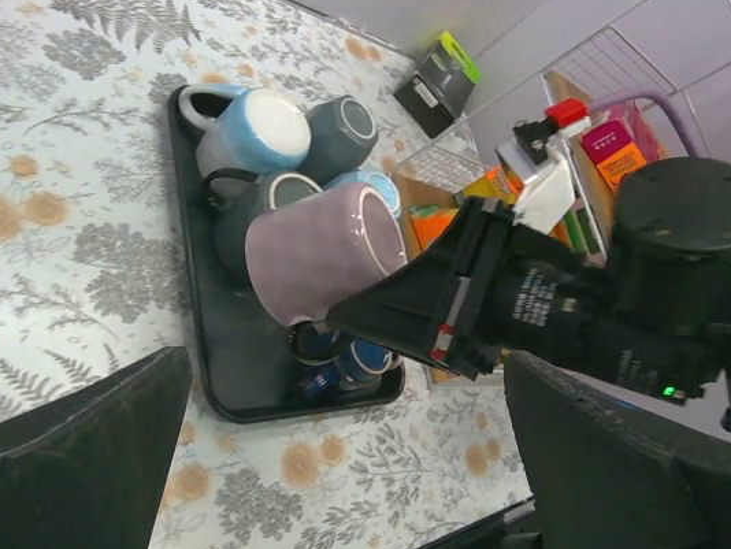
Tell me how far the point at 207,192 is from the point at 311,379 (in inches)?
8.14

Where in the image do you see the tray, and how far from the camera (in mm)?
[216, 353], 475 mm

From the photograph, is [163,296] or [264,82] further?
[264,82]

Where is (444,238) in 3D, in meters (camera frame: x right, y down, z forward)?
(0.046, -0.021, 0.320)

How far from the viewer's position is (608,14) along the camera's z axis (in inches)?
33.07

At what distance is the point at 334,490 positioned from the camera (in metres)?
0.506

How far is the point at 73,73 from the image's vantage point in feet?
1.598

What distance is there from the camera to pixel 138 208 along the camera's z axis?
479mm

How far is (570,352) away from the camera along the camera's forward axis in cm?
27.2

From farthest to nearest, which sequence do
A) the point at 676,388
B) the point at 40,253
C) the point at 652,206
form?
the point at 40,253
the point at 676,388
the point at 652,206

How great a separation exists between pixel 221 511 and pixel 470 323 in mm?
279

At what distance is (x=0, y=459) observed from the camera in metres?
0.071

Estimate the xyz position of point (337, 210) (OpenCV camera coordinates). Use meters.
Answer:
(-0.018, -0.040, 0.341)

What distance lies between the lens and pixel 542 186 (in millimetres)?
321

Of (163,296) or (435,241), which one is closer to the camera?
(435,241)

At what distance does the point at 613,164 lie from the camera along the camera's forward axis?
548mm

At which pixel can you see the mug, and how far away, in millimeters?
[318,253], 340 millimeters

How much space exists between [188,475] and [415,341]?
237 mm

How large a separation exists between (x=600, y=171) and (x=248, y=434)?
43.2cm
